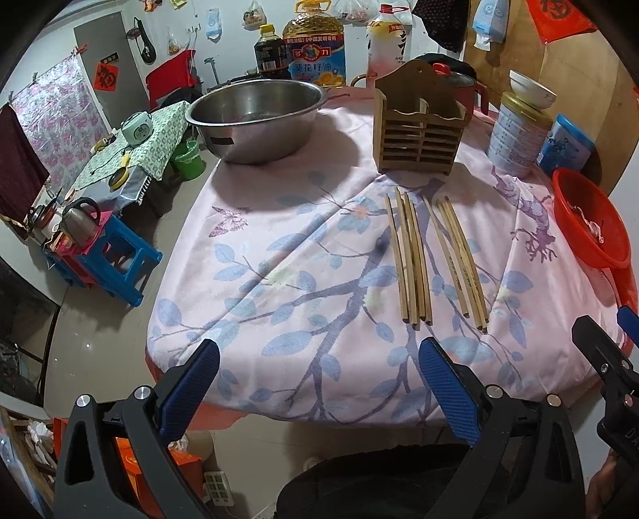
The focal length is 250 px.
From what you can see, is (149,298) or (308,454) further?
(149,298)

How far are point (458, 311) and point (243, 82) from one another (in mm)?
622

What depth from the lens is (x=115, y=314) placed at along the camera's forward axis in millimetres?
1113

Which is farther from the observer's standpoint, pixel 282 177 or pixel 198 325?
pixel 282 177

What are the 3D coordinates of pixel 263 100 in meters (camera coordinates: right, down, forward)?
(-0.134, -0.401, 0.464)

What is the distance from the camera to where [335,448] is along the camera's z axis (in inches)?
30.53

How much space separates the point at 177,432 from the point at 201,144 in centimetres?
254.0

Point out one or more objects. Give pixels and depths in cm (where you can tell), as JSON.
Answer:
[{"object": "slatted brown wooden utensil holder", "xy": [419, 132], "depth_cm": 32.2}, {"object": "wide stainless-steel mixing bowl", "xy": [256, 120]}, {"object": "red plastic mesh basket", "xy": [587, 228]}, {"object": "blue plastic stool", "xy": [120, 260], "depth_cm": 132.5}, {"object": "white bowl", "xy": [534, 91]}]

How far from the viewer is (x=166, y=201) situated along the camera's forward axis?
1578 mm

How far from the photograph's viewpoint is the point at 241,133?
325 millimetres

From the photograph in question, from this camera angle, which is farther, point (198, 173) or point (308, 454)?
point (198, 173)

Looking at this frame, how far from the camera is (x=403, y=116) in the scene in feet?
0.982

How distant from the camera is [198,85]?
72.66 inches

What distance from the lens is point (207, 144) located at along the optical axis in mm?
368

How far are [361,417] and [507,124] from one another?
585mm

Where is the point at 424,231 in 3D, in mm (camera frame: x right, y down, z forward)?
(147, -58, 325)

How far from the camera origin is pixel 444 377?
0.085m

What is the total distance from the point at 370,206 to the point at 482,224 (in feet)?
0.615
